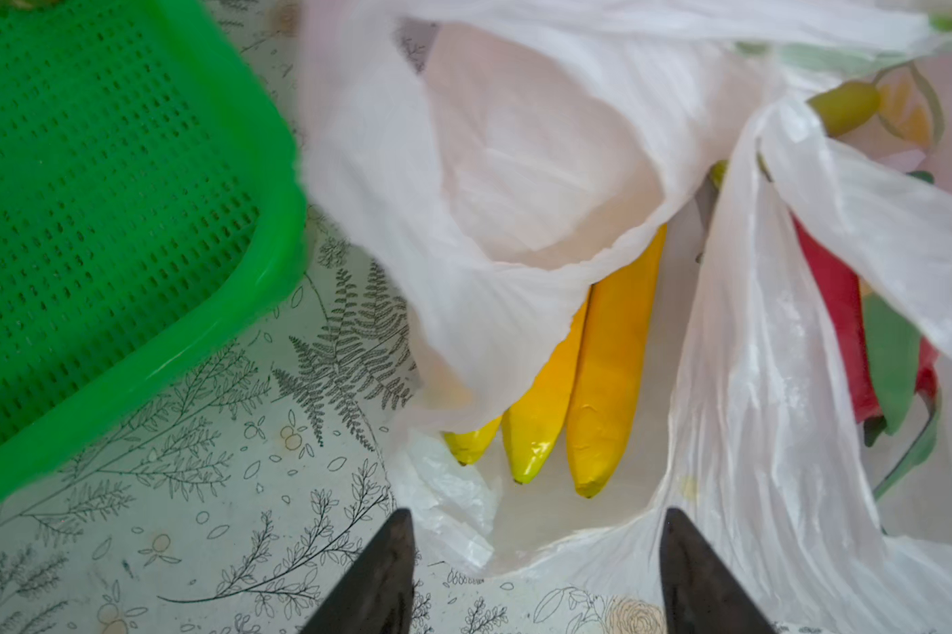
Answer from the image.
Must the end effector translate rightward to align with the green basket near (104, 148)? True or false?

false

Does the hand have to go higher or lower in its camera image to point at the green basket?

up

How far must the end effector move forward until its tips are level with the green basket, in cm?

22.4

